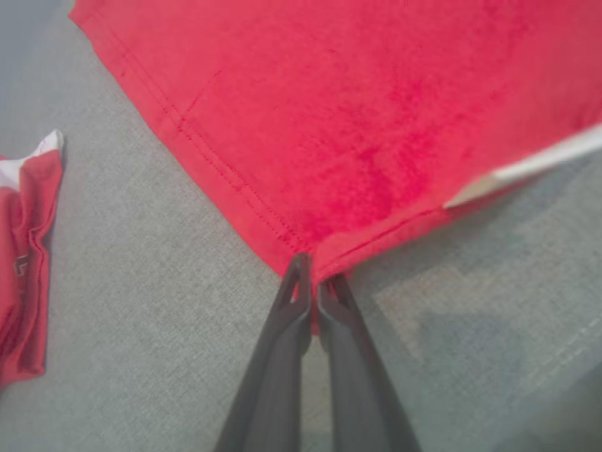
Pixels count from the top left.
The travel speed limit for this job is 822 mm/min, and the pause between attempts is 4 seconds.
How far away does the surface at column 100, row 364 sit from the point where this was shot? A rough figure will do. 17 cm
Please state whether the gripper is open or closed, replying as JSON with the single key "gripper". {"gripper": "closed"}
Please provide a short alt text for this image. Gripper pinching the edge of a red cloth
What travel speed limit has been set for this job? The travel speed limit is 822 mm/min.
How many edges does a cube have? A cube has twelve edges.
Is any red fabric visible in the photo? Yes, it is.
